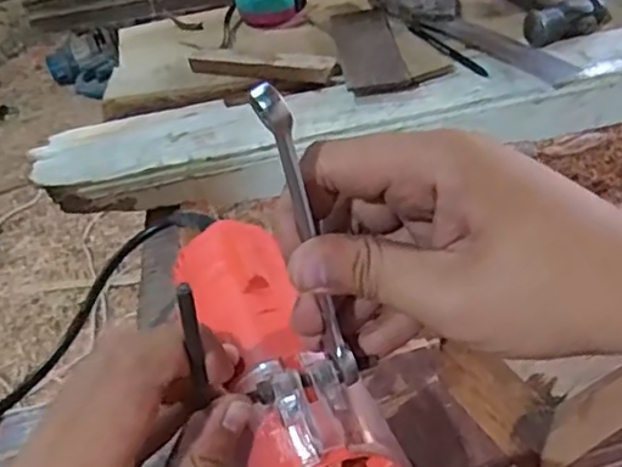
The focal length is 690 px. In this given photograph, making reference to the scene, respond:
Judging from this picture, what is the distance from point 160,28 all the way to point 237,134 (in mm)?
314

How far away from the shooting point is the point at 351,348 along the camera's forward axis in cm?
28.0

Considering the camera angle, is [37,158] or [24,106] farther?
[24,106]

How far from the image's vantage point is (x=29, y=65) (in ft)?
6.336

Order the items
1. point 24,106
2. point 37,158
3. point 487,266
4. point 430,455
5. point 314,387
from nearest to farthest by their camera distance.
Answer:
point 487,266 → point 314,387 → point 430,455 → point 37,158 → point 24,106

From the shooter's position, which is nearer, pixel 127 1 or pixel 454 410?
pixel 454 410

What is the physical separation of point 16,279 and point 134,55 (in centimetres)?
69.8

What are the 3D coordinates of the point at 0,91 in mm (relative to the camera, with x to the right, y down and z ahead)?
(-822, -377, 1863)

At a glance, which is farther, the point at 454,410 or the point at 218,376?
the point at 454,410

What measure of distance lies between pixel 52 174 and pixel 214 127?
5.66 inches

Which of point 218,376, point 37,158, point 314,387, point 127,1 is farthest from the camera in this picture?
point 127,1

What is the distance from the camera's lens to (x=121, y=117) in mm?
696

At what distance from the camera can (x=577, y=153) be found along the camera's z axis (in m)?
1.215

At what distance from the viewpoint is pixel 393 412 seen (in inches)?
13.65

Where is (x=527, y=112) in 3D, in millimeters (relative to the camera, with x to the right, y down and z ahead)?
(202, -113, 628)

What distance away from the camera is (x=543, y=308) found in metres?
0.219

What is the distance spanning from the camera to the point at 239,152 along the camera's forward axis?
23.41 inches

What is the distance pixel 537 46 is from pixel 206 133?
13.36 inches

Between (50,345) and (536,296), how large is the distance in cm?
110.3

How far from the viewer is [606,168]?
3.705ft

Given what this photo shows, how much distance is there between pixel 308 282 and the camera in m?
0.246

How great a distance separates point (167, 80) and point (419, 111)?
0.274m

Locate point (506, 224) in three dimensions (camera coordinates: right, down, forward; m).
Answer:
(0.065, -0.003, 0.226)
